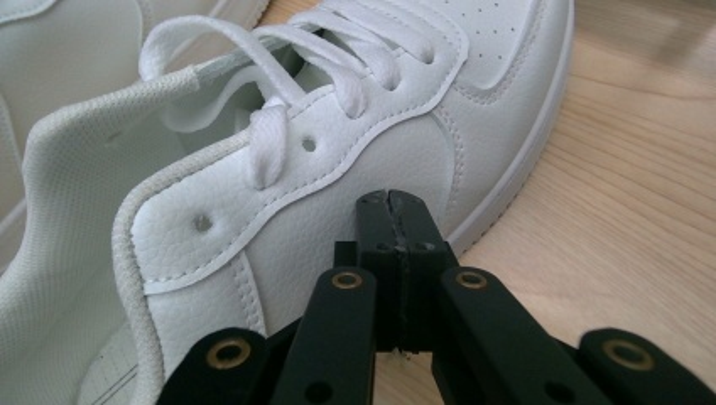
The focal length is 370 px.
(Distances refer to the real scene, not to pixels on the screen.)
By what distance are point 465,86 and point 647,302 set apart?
104 mm

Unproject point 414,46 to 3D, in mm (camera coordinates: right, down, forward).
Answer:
(18, -50, 117)

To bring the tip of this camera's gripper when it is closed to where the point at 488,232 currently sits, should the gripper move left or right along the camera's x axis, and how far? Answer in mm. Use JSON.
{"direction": "right", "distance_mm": 47}

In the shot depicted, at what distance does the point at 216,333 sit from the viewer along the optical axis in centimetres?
6.0

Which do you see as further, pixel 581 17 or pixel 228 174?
pixel 581 17

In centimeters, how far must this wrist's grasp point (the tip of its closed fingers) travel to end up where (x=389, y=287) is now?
3.6

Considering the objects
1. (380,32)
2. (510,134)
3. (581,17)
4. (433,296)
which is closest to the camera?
(433,296)

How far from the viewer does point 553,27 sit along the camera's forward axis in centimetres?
13.7

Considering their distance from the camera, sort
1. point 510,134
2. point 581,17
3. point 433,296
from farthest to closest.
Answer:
point 581,17, point 510,134, point 433,296

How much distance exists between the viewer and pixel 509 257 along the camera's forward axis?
0.15 m

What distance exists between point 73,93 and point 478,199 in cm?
19.7

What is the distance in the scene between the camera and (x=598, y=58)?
0.17 metres

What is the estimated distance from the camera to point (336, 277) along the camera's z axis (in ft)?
0.24

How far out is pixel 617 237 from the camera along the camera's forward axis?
0.472ft

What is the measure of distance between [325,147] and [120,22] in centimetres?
15.6

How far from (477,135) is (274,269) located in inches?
3.58

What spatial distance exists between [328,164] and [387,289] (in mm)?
36

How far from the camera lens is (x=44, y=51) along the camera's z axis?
0.537 feet

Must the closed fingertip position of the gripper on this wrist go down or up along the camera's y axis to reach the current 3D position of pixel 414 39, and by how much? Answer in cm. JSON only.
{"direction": "up", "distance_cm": 5.9}

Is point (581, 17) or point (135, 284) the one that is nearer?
point (135, 284)

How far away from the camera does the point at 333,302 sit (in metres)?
0.07

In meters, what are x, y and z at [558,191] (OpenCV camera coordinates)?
(0.085, -0.004, 0.155)

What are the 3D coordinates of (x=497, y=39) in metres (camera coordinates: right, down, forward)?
(0.050, -0.058, 0.130)

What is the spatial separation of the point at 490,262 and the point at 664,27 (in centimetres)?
13.5

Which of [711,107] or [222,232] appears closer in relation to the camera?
[222,232]

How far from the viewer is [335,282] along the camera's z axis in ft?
0.23

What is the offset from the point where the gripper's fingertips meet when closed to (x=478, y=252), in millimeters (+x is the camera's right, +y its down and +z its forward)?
(43, 15, 43)
